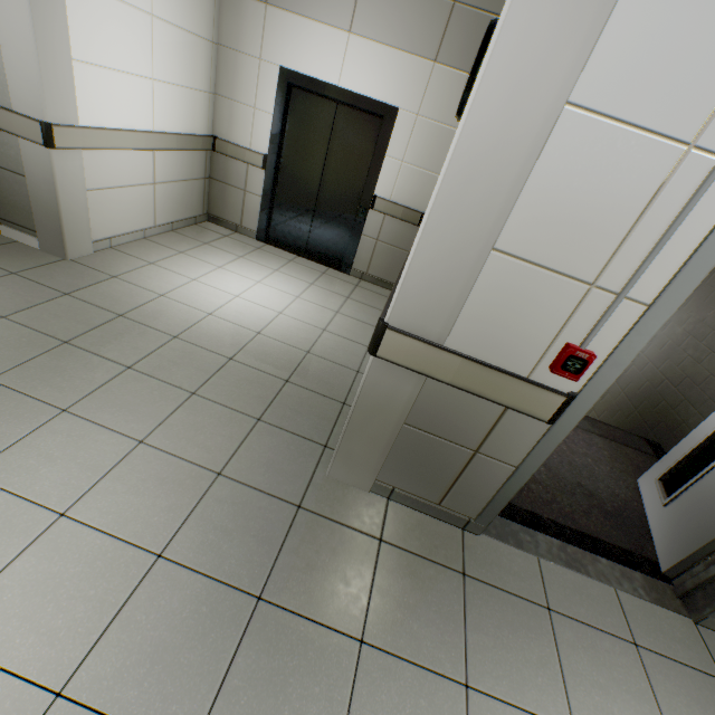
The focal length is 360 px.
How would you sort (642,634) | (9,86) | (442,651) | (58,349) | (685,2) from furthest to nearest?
(9,86) > (58,349) > (642,634) > (442,651) > (685,2)

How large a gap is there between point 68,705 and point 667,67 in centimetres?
282

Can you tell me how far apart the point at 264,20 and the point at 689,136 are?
15.7 ft

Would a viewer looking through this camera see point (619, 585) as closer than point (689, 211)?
No

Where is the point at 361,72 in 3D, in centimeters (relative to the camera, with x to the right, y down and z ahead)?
(4, -327, 409)

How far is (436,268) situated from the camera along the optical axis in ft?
4.92

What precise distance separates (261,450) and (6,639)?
50.0 inches

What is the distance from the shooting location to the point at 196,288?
12.1ft

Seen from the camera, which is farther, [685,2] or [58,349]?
[58,349]

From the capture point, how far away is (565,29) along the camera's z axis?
107 centimetres

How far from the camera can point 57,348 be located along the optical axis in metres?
2.50

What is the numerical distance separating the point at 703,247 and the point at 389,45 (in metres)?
4.13

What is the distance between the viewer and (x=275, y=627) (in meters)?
1.56

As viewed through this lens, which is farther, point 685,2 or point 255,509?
point 255,509

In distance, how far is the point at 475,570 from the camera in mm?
2051

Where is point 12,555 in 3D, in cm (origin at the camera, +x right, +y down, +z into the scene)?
(-144, 83, 150)

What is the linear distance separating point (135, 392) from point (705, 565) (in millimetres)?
3807

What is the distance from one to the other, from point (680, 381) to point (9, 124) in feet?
22.1

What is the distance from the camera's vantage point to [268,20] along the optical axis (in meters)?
4.06

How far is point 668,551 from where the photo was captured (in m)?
2.46

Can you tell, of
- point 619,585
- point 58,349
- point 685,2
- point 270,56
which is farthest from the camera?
point 270,56

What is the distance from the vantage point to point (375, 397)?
189 centimetres

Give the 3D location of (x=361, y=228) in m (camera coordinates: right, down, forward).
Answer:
(0.05, -1.77, 4.91)
